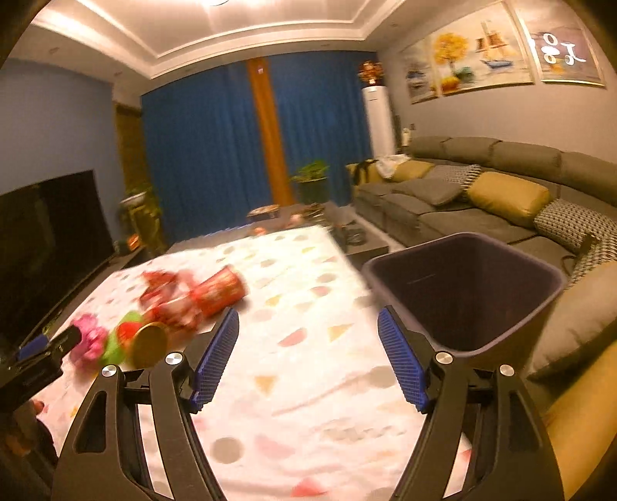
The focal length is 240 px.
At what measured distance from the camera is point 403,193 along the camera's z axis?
1940 mm

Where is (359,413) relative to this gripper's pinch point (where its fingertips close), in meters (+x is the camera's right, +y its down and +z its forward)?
(0.049, 0.118, 0.057)

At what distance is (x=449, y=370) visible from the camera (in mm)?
62

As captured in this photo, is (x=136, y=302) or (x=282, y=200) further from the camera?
(x=282, y=200)

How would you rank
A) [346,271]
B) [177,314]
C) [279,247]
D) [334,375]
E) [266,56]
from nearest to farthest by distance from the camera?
[334,375] < [177,314] < [346,271] < [279,247] < [266,56]

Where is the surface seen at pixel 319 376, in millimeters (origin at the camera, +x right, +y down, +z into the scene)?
(13, 137, 239)

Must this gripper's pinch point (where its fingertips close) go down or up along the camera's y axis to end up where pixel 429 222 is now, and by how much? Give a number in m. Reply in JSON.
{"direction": "up", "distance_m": 0.226}

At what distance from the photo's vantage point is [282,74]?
105.74 inches

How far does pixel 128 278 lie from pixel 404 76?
349.8cm

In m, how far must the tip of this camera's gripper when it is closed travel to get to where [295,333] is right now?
0.196

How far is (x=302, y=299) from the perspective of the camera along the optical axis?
38.4 centimetres

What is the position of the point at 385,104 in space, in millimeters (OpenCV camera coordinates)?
(1083, -2042, 2713)

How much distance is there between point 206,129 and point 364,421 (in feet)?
11.609

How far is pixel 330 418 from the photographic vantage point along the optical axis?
187 mm

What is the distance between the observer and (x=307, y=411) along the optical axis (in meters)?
0.198

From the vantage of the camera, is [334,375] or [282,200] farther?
[282,200]

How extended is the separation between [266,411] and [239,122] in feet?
11.204

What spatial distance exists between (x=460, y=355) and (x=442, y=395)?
0.132 m

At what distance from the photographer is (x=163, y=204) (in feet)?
9.984

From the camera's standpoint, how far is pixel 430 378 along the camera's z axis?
0.065m

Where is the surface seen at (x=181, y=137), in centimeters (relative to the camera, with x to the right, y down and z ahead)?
(-179.3, -164.3, 276.8)

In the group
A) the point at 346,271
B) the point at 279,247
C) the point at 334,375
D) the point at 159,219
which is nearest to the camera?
the point at 334,375

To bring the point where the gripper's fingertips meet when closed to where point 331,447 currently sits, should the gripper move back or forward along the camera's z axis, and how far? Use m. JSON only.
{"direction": "forward", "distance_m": 0.028}

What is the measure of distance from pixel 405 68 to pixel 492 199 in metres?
2.266

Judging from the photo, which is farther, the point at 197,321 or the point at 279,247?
the point at 279,247

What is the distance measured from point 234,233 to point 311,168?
1930mm

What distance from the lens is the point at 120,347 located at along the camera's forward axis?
0.829ft
